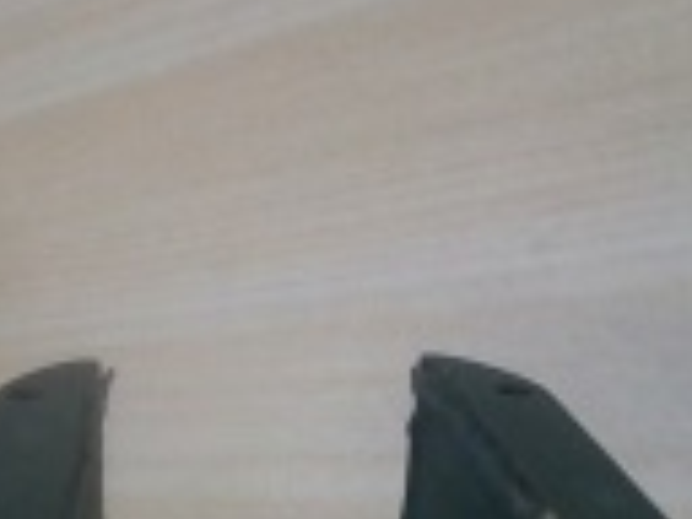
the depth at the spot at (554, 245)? 16.1 centimetres, roughly.
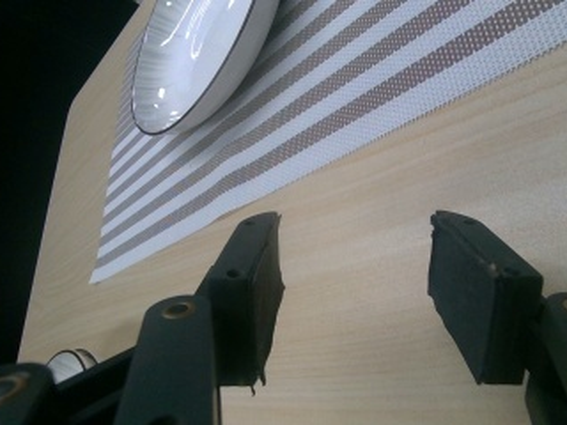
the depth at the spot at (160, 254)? 30.0 centimetres, roughly.
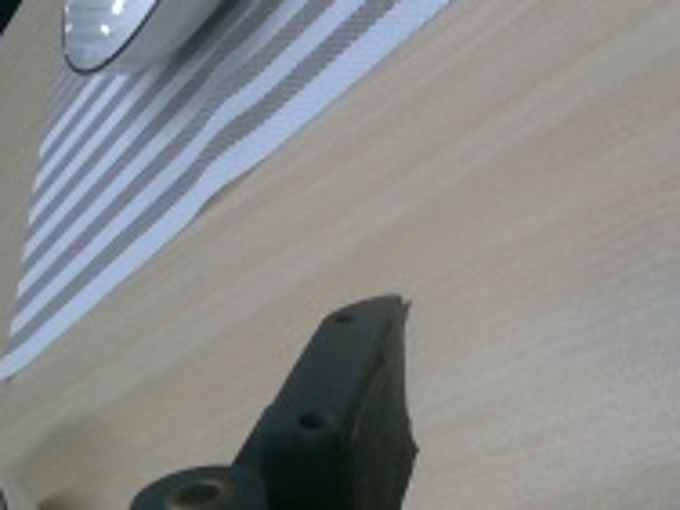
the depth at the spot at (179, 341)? 28.5 centimetres, roughly.
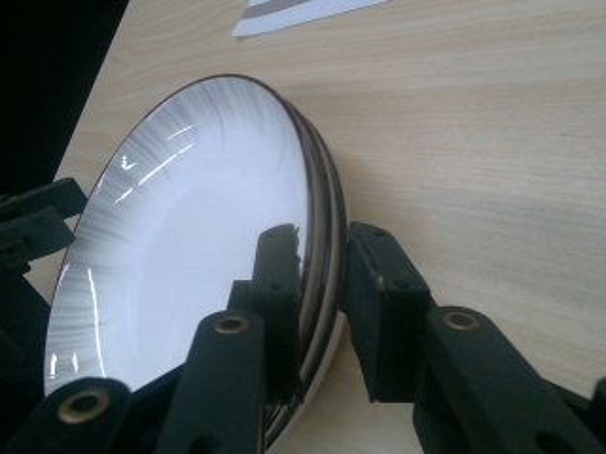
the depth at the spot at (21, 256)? 21.7 centimetres, roughly.
